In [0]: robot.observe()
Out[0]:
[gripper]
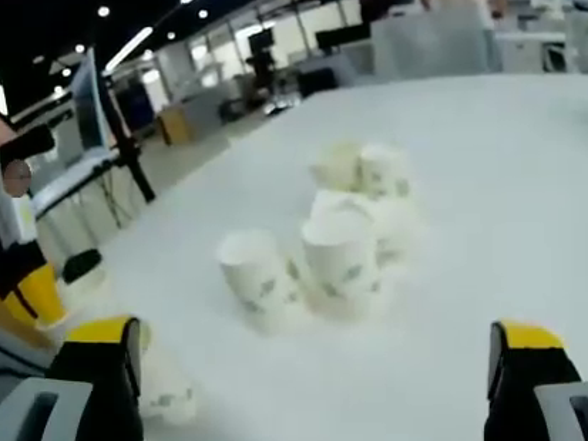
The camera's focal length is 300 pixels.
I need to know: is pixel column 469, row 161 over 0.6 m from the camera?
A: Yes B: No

B

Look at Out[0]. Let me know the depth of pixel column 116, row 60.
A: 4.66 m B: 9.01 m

A

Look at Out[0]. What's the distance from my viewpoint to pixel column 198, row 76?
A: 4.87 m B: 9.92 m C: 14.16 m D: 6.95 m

A

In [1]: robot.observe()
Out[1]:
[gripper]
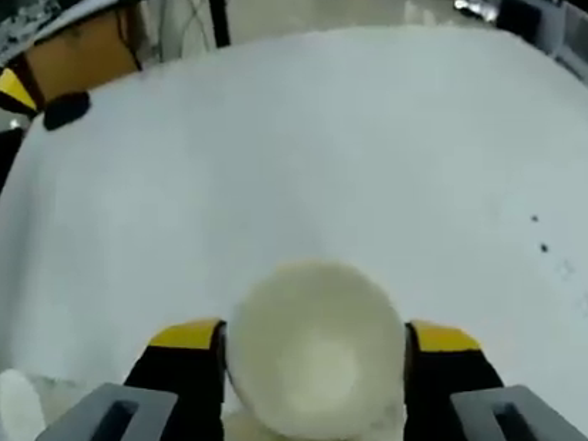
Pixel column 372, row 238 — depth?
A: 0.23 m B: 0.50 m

A

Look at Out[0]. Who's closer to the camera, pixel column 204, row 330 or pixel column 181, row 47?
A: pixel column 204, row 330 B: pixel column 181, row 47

A

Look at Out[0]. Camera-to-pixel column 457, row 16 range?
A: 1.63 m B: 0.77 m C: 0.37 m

B

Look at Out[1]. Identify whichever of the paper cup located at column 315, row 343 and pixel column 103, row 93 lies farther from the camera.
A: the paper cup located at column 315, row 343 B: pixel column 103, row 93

B

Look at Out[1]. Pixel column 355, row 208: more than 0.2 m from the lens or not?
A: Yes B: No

A

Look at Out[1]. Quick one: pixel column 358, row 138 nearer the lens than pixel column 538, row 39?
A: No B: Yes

B

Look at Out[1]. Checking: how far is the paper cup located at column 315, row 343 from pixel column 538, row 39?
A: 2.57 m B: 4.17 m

B

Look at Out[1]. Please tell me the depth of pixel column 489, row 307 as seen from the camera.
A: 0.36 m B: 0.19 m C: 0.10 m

B

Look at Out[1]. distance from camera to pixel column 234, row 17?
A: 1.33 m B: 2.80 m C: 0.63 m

B

